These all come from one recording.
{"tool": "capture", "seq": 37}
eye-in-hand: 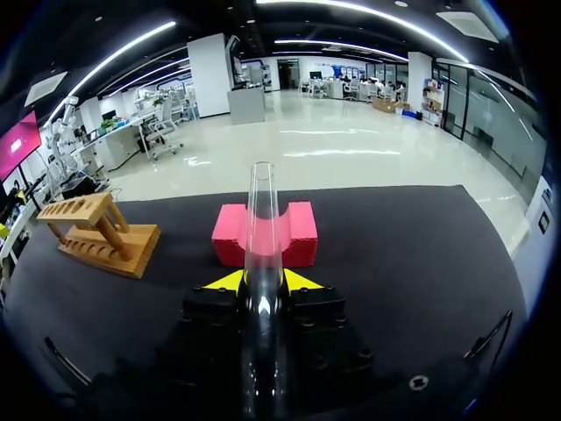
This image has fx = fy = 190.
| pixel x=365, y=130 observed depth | 2.90 meters |
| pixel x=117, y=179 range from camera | 2.29 meters |
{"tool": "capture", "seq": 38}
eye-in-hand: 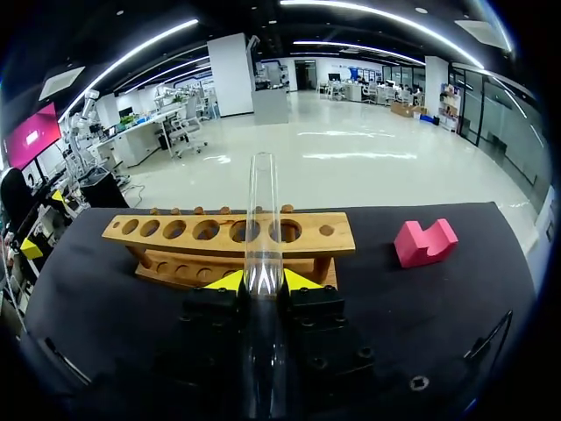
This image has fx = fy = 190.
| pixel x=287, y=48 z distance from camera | 4.48 meters |
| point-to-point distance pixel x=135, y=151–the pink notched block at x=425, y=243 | 3.95 meters |
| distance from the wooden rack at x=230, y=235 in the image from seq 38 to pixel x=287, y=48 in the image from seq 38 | 6.76 meters |
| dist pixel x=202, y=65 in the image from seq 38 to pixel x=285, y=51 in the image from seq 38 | 2.73 meters |
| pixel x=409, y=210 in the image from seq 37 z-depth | 0.19 meters |
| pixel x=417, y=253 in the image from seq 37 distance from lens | 0.14 meters |
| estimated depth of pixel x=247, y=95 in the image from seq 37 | 3.12 meters |
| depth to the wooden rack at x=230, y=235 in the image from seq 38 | 0.13 meters |
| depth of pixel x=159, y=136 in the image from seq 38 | 3.18 meters |
